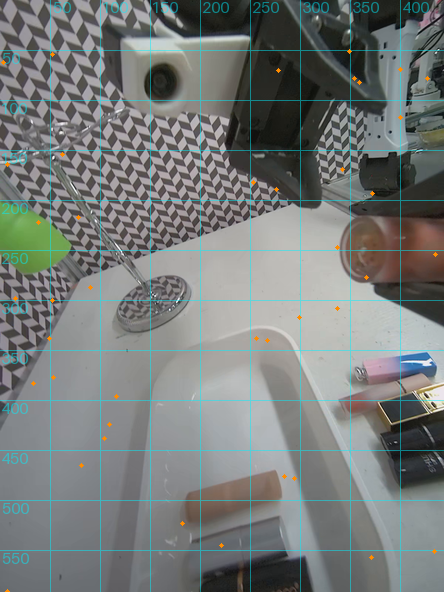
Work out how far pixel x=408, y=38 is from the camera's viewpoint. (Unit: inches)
11.6

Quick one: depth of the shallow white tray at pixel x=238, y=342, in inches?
14.1

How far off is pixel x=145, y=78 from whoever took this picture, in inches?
5.1

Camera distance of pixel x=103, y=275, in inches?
29.3

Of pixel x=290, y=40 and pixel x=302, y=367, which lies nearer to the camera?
pixel x=290, y=40

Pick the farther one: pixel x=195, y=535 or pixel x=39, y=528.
pixel x=39, y=528

